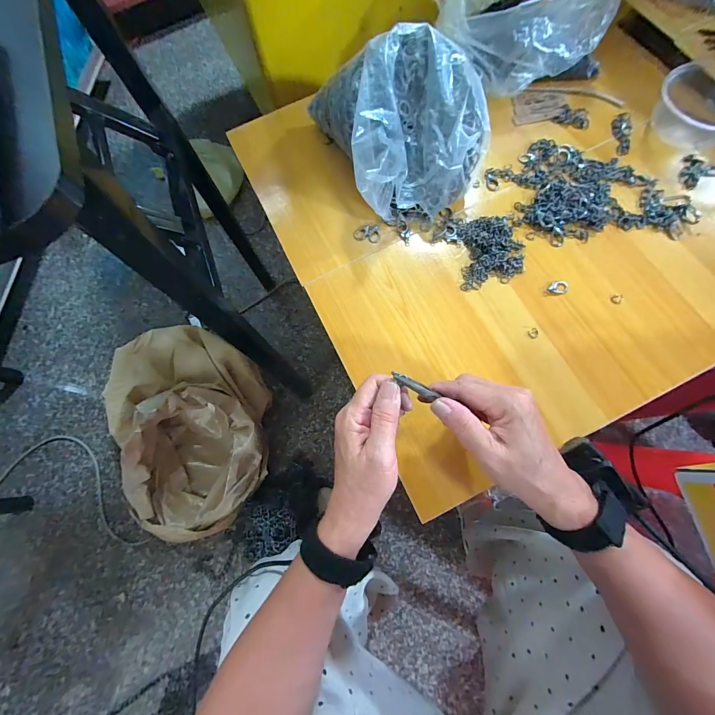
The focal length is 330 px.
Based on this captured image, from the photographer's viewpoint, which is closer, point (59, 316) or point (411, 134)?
point (411, 134)

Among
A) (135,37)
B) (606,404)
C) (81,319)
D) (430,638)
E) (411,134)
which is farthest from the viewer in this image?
(135,37)

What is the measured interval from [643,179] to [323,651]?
625 mm

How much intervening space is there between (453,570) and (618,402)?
1.918ft

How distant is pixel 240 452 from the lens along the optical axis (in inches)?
29.41

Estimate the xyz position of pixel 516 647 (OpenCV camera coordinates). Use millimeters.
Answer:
(193, 351, 404)

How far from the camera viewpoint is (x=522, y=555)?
1.532ft

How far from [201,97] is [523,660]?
1797 mm

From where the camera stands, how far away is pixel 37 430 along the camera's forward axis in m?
0.893

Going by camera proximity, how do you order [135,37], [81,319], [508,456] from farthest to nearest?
[135,37] → [81,319] → [508,456]

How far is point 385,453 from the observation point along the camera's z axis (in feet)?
0.817

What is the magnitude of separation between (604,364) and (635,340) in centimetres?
4.7

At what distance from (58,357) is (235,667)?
1.050 m

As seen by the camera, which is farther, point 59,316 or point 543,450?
point 59,316

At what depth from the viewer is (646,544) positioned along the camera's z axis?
258 mm

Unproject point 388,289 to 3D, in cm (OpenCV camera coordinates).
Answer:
(3.7, -8.1, 39.9)

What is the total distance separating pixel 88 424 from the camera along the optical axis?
2.953ft

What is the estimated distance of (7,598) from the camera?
775mm

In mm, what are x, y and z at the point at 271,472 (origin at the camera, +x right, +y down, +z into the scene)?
(-206, 274, 797)

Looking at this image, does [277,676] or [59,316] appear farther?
[59,316]

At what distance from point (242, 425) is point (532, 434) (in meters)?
0.650

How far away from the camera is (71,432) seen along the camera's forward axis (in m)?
0.891

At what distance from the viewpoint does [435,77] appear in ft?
1.187
